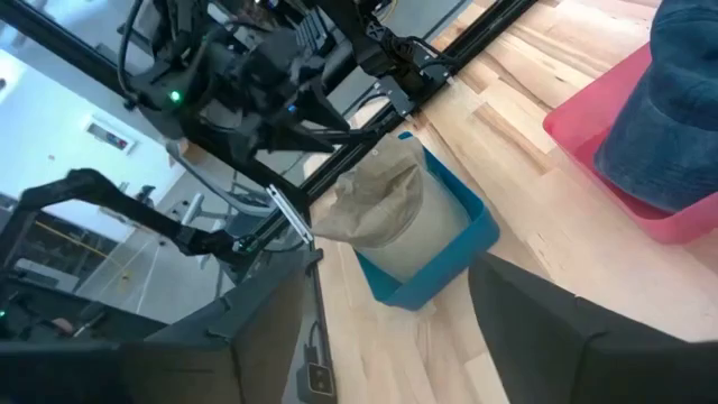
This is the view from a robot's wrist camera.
For the fingers to line up with the hat located at (x=656, y=155), the hand should shift 10.6 inches right.
Relative to where the gripper currently aims, the blue bin located at (x=410, y=295) lies 2.3 inches right and 8.8 inches down.
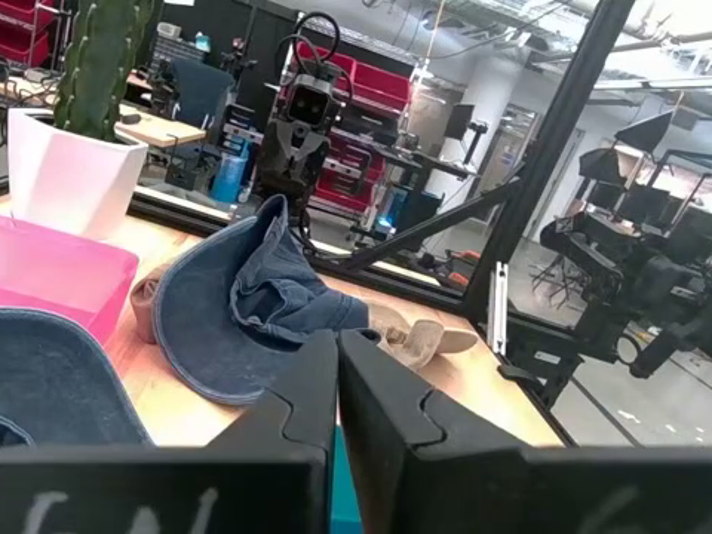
For the fingers to line up with the hat located at (x=246, y=301), the hand should shift 2.2 inches left.
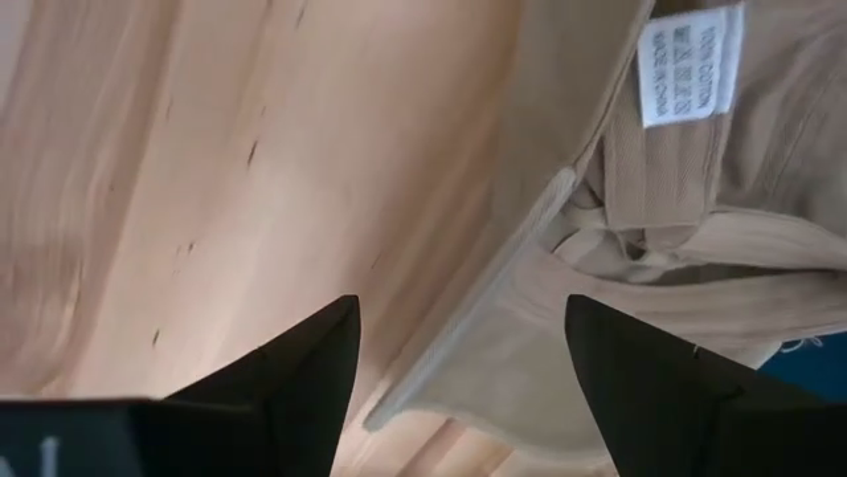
For the fingers to line up with the tan cloth located at (x=733, y=284), the hand should shift 5.0 inches right.
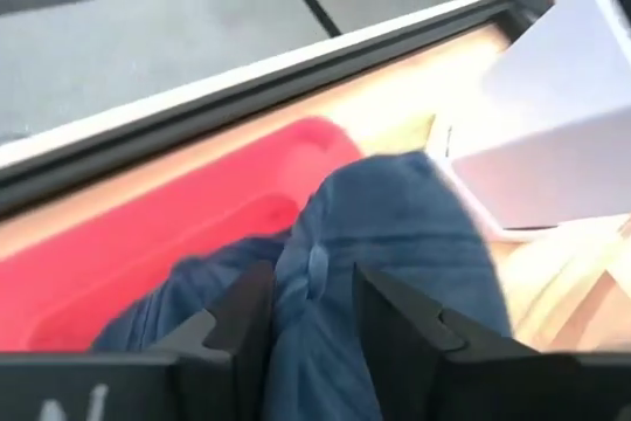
For the fingers to line up with the red tray located at (x=34, y=304), the hand should shift 4.9 inches left.
